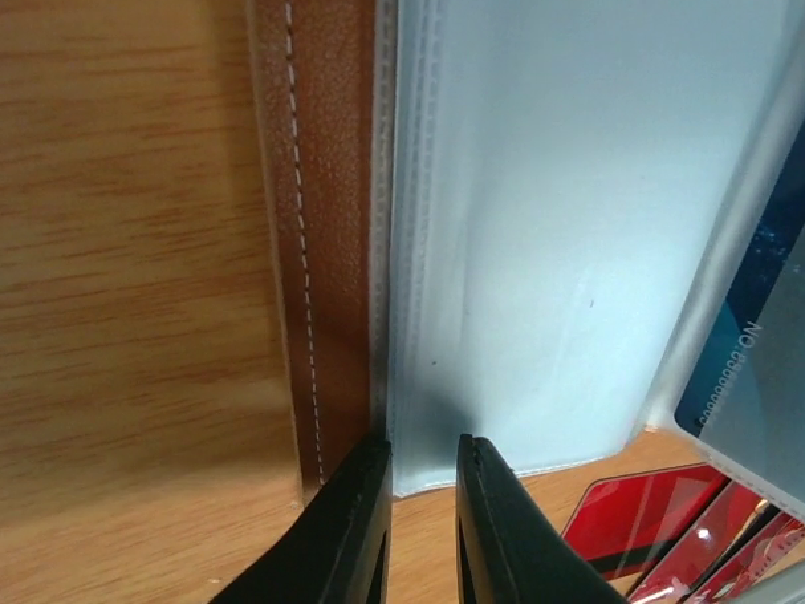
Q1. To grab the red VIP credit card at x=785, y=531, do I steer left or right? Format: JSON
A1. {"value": "right"}

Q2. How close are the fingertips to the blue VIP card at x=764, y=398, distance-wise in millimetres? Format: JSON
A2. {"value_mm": 68}

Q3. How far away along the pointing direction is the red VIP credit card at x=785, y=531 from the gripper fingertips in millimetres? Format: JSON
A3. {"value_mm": 77}

